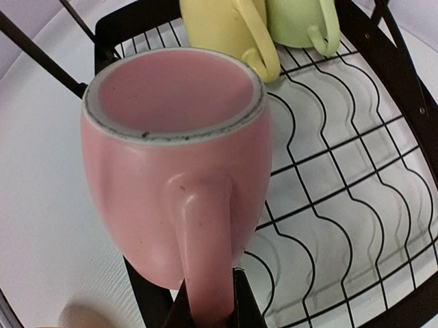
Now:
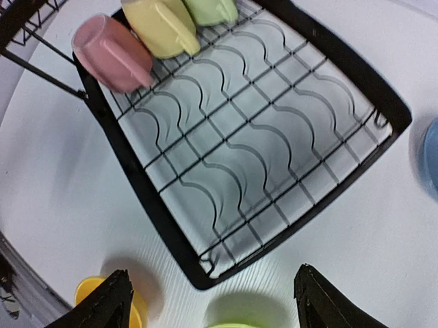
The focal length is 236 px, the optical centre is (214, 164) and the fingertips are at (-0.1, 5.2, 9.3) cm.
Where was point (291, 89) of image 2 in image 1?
[373, 175]
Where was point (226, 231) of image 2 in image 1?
out of view
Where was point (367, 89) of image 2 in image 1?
out of view
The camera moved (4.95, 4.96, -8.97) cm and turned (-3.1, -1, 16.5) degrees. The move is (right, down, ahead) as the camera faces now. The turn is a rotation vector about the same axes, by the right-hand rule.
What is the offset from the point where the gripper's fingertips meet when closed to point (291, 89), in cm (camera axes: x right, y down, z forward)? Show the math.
In image 1: (373, 175)
Lens distortion: too large to triangulate
Depth by eye ≈ 26.7 cm
Right of the camera ≈ 9.5 cm
Down from the camera ≈ -9.2 cm
Offset = (right, down, depth) − fingertips = (9.5, -9.2, 26.7) − (-0.1, 5.2, 9.3) = (9.6, -14.4, 17.4) cm
Is that point where the fingertips would close? no
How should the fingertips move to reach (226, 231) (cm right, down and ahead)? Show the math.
In image 1: out of view, so can't triangulate
Depth by eye ≈ 26.5 cm
Right of the camera ≈ 1.5 cm
Down from the camera ≈ 7.8 cm
Offset = (right, down, depth) − fingertips = (1.5, 7.8, 26.5) − (-0.1, 5.2, 9.3) = (1.6, 2.6, 17.2) cm
Is that point where the fingertips would close? no
